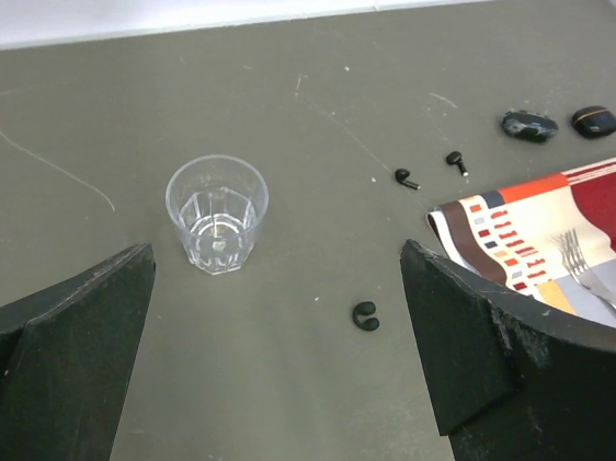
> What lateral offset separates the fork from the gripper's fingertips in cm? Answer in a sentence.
Seen from the wrist camera, the fork is offset from the fingertips by 31.5 cm to the right.
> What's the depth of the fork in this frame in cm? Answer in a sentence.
The photo places the fork at a depth of 44.4 cm.
